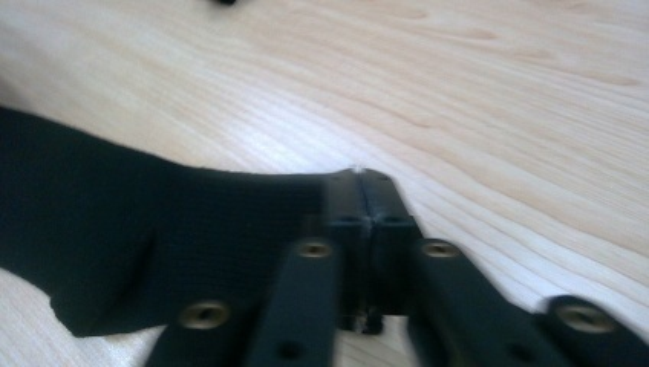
* **pixel 642,179 depth value:** 16.5 cm
* **pixel 438,109/pixel 447,202 farther from lens:** Pixel 438,109
* **proximity winner pixel 126,63 vs pixel 219,129:** Pixel 219,129
